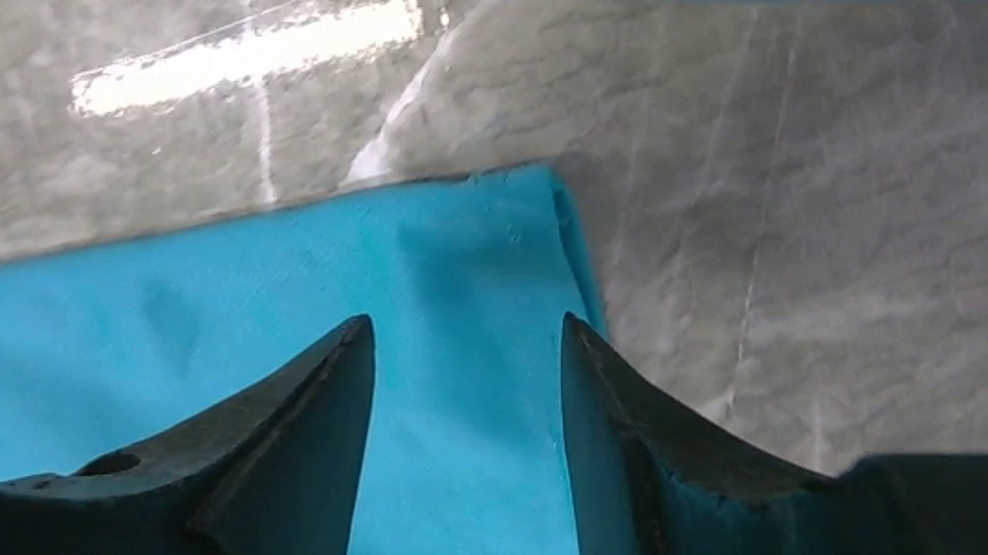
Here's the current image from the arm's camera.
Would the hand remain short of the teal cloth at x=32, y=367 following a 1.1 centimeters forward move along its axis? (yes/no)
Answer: Yes
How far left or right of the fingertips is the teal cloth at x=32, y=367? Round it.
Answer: The arm's lateral step to align the jaws with the teal cloth at x=32, y=367 is 0.13 meters to the left.
